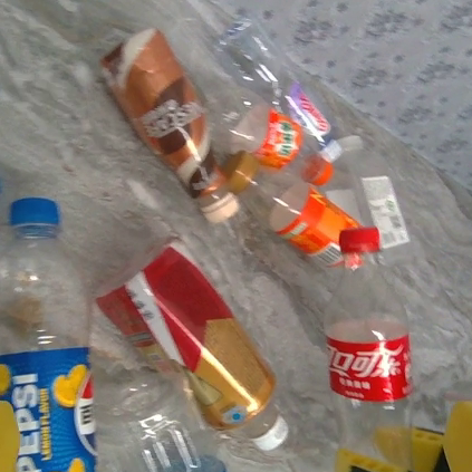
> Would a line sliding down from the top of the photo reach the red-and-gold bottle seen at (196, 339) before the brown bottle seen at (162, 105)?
no
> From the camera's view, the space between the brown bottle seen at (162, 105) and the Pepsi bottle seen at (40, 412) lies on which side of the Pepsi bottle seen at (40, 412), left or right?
right
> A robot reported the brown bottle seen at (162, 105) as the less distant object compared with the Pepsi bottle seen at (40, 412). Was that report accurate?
no
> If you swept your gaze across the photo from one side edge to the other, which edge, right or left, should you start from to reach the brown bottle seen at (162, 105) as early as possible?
left
